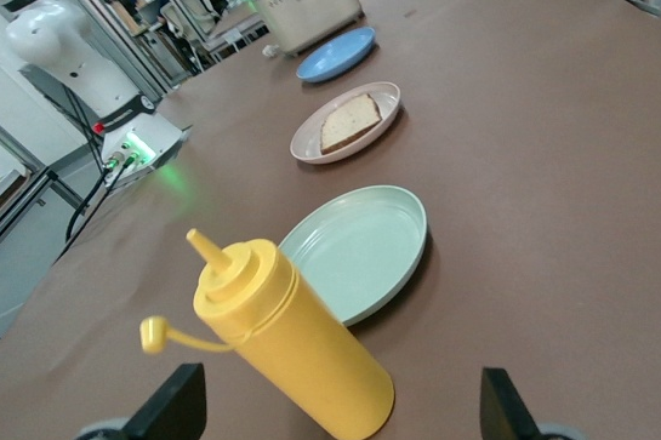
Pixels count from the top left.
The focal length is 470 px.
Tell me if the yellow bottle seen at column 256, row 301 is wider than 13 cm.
no
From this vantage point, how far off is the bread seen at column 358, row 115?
74.6 cm
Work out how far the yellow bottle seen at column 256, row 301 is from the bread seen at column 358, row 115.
52.2 cm
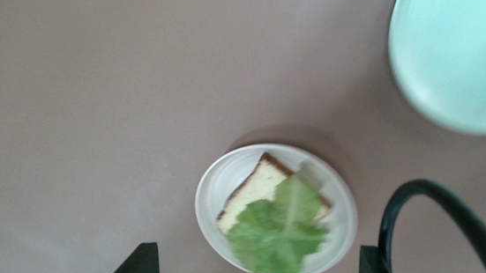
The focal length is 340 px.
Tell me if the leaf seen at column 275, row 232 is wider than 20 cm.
no
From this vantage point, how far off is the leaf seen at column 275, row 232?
43.1 cm
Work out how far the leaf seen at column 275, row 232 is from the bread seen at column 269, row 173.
8.5 cm
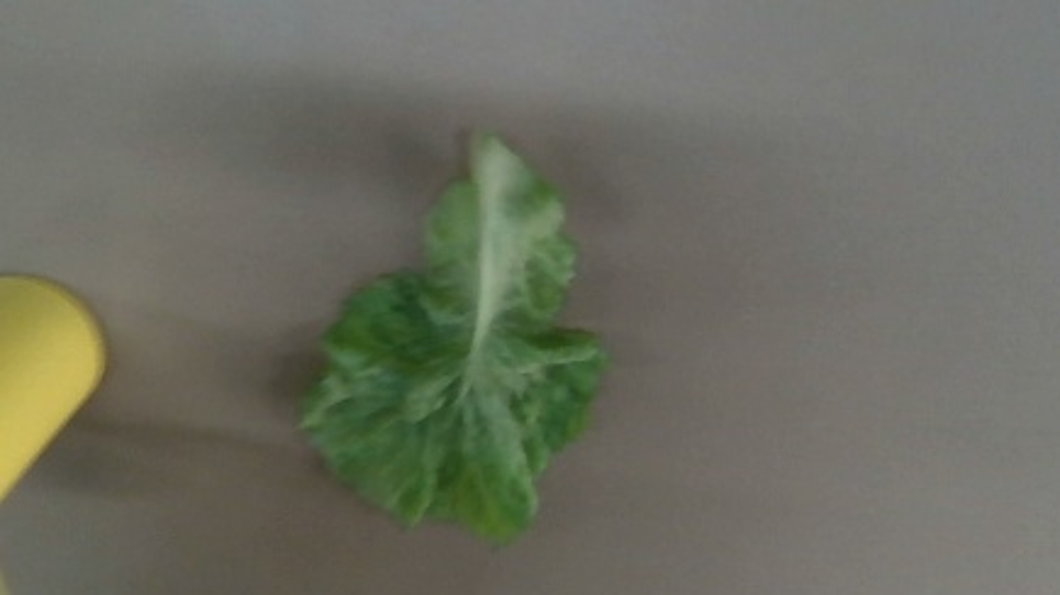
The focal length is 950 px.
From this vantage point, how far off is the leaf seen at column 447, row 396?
38.4 cm
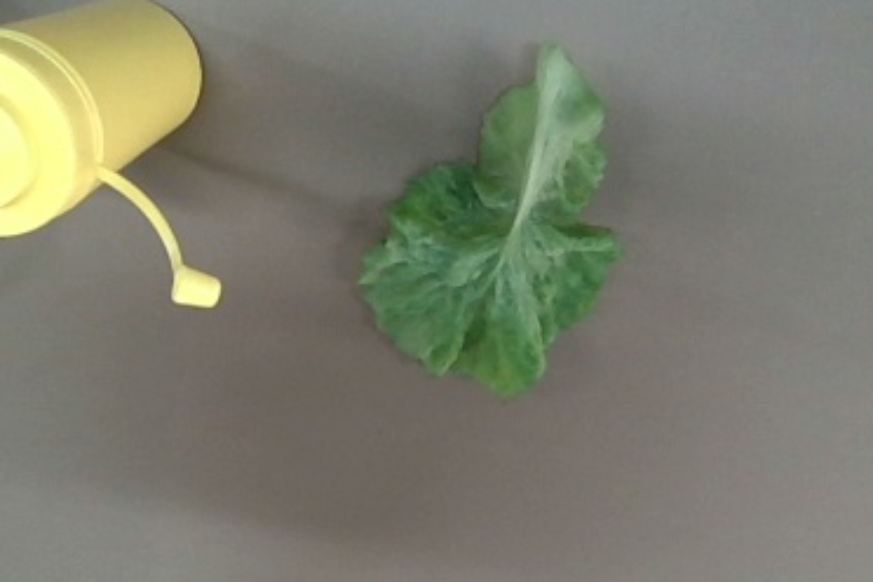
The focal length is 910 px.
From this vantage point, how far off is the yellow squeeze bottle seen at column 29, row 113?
27.9 cm
